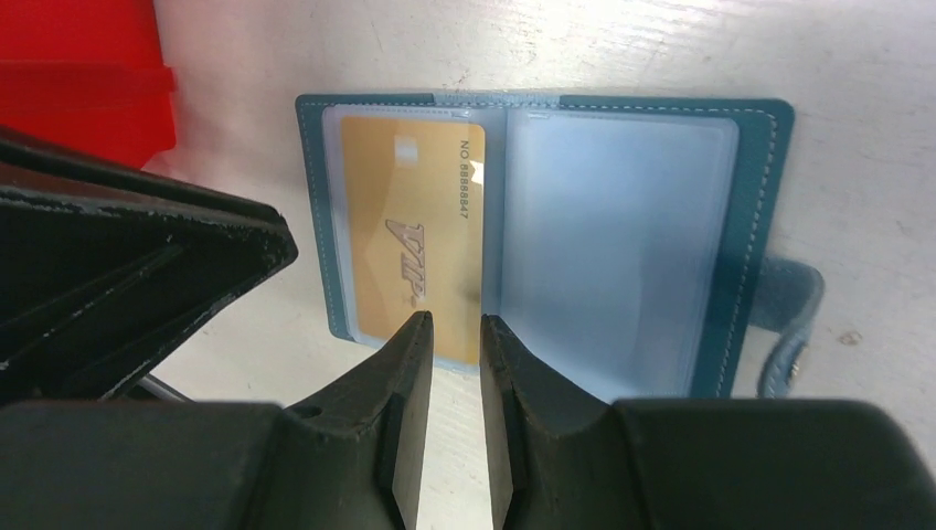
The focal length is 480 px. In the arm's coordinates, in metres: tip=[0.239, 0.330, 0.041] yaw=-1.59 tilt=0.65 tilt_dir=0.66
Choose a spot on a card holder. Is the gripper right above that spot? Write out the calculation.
Card holder: at (631, 181)
Spot straight below the gripper: (488, 288)
Offset right in the image ≈ 0.044 m
Offset up in the image ≈ 0.042 m
Image right, in the arm's axes = (cos(yaw), sin(yaw)) = (cos(-1.59), sin(-1.59)) = (-0.019, -1.000)
Image up, in the arm's axes = (-sin(yaw), cos(yaw)) = (1.000, -0.019)
Move = offset right × image right + offset up × image up = 0.044 × (-0.019, -1.000) + 0.042 × (1.000, -0.019) = (0.041, -0.045) m
Target = tip + move = (0.239, 0.330) + (0.041, -0.045) = (0.280, 0.285) m
Length of the move = √(0.041² + (-0.045)²) = 0.061 m
Lined up (within 0.02 m)? 0.061 ≥ 0.02, so no
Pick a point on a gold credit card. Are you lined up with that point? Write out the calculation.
Gold credit card: at (414, 160)
Spot straight below the gripper: (488, 288)
Offset right in the image ≈ -0.028 m
Offset up in the image ≈ 0.043 m
Image right, in the arm's axes = (cos(yaw), sin(yaw)) = (cos(-1.59), sin(-1.59)) = (-0.019, -1.000)
Image up, in the arm's axes = (-sin(yaw), cos(yaw)) = (1.000, -0.019)
Move = offset right × image right + offset up × image up = -0.028 × (-0.019, -1.000) + 0.043 × (1.000, -0.019) = (0.044, 0.027) m
Target = tip + move = (0.239, 0.330) + (0.044, 0.027) = (0.283, 0.357) m
Length of the move = √(0.044² + 0.027²) = 0.052 m
Lined up (within 0.02 m)? 0.052 ≥ 0.02, so no
